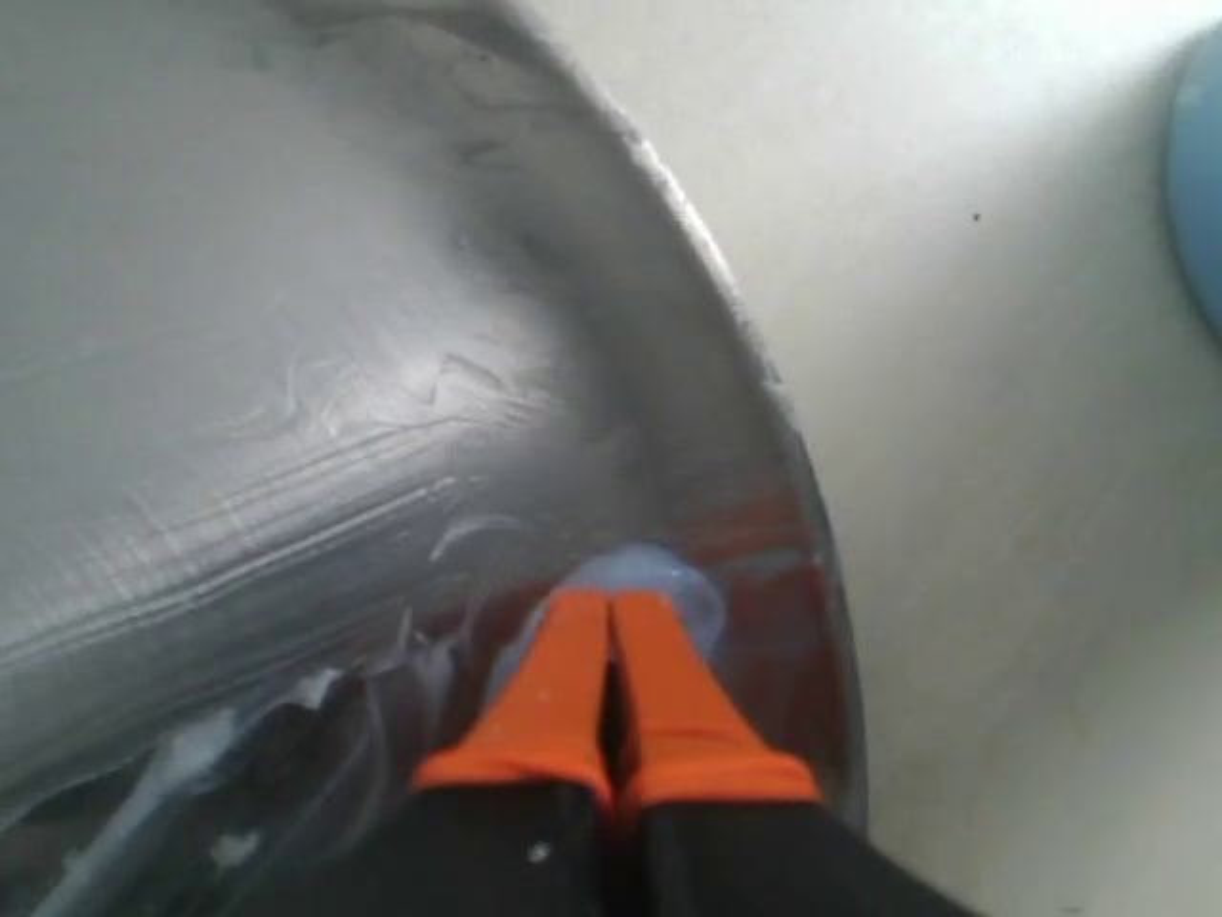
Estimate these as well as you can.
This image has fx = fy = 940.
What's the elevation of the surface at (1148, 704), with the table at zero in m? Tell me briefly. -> Its height is 0.000 metres.
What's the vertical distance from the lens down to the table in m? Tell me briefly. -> The camera is at 0.127 metres.
